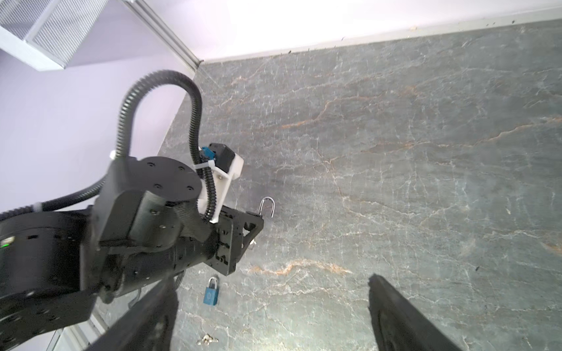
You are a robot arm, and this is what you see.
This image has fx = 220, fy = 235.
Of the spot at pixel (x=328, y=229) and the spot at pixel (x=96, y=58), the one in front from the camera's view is the spot at pixel (x=328, y=229).
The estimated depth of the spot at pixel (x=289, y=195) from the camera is 415 millimeters.
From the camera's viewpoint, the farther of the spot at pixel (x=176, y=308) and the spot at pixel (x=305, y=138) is the spot at pixel (x=305, y=138).
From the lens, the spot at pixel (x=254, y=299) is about 382 millimeters away.
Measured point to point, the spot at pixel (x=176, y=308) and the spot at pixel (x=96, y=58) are 702 millimeters apart.
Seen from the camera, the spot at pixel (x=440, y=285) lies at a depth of 287 millimeters.
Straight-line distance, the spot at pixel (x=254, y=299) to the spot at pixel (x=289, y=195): 174 millimeters.
